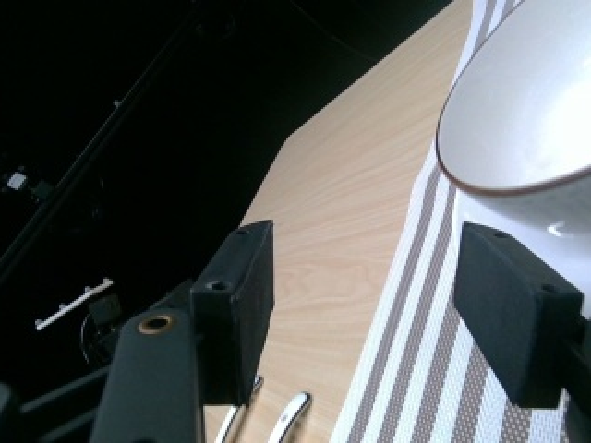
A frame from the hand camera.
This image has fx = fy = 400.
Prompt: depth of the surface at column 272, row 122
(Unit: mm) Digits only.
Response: 1509

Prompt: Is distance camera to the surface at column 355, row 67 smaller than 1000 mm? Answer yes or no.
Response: No

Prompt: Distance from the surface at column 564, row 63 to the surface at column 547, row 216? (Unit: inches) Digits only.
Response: 3.6

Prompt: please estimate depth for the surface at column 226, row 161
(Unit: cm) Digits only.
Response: 140.6

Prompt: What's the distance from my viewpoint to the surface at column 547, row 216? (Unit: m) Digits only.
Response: 0.115

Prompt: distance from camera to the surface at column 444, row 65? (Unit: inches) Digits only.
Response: 14.7

